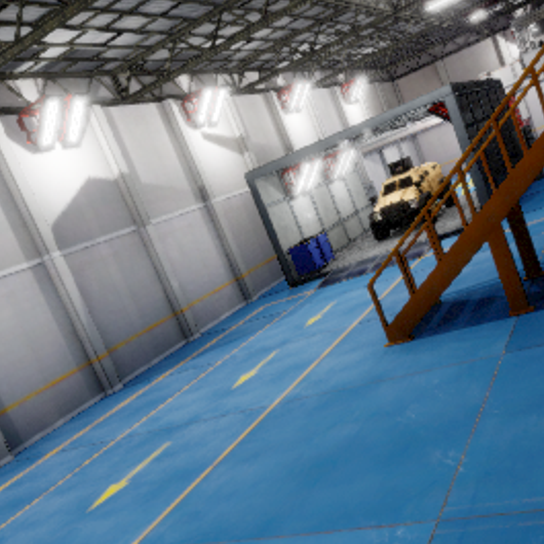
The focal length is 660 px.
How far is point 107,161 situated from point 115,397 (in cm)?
774

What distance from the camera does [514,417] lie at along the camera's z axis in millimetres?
7172

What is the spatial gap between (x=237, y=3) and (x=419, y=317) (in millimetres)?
12723

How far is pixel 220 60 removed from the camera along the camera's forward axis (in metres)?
26.9

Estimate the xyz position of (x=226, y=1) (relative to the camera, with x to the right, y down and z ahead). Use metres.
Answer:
(-1.25, -7.98, 20.00)

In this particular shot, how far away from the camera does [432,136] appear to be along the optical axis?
48.3 m

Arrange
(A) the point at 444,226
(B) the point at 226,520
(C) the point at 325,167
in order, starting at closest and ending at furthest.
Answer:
(B) the point at 226,520 → (A) the point at 444,226 → (C) the point at 325,167

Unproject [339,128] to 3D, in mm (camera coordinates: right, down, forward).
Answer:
(4007, -8124, 37666)

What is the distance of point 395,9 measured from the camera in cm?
2513

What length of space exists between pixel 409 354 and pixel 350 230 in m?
19.2

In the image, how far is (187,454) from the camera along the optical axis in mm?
10601

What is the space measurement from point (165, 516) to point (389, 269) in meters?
12.8

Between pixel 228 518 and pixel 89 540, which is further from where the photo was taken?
pixel 89 540

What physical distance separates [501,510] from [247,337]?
13.1 meters

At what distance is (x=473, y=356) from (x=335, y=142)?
13.8 meters

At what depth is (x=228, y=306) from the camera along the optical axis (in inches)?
955

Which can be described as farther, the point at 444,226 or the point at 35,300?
the point at 444,226

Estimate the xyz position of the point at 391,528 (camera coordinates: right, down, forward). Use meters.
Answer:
(1.14, 2.43, 6.04)

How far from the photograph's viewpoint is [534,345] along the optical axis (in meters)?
9.01

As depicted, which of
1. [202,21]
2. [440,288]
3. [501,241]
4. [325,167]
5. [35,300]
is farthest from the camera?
[325,167]

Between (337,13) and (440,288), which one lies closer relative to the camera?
(440,288)

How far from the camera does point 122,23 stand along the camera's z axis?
1862 cm

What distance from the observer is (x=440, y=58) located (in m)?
46.5
